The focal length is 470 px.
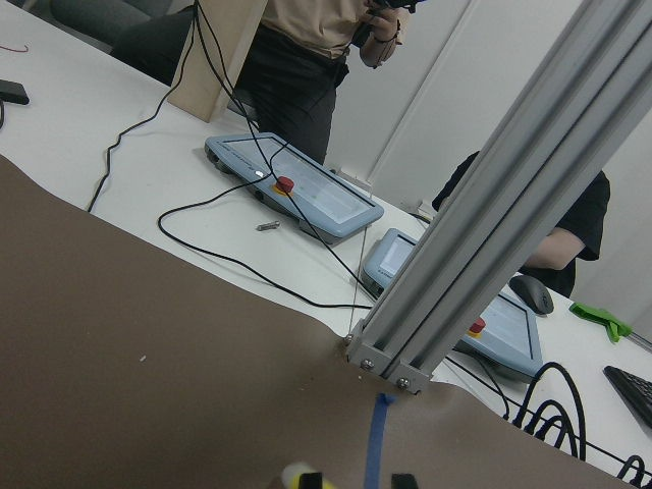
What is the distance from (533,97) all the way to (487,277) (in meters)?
0.120

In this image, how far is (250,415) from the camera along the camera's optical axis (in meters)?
0.293

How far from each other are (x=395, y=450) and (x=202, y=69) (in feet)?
2.647

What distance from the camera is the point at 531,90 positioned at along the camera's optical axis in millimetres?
288

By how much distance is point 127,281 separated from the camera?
337 mm

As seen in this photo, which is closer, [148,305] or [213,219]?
[148,305]

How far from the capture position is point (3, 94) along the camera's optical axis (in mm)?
657

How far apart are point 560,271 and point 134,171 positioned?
117.8 centimetres

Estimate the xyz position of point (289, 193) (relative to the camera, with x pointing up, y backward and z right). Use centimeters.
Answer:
(8.8, -78.2, -6.0)

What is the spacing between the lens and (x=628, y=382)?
0.825 meters

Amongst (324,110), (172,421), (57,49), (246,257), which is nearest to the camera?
(172,421)

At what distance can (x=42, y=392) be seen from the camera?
0.244m

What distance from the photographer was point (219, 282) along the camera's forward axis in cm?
38.3

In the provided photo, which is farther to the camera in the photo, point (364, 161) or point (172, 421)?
point (364, 161)

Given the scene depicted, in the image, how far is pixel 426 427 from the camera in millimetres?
355

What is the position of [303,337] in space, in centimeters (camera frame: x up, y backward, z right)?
(-7.2, -37.4, -1.8)

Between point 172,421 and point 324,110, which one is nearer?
point 172,421

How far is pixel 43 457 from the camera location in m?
0.219

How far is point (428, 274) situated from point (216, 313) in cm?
15.8

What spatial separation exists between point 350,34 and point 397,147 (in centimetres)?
101.8

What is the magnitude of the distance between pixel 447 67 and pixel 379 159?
502mm

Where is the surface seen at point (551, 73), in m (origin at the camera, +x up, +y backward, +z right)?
(0.100, -0.274, 0.131)

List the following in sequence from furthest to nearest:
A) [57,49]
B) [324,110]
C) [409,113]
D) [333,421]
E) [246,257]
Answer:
[409,113]
[324,110]
[57,49]
[246,257]
[333,421]
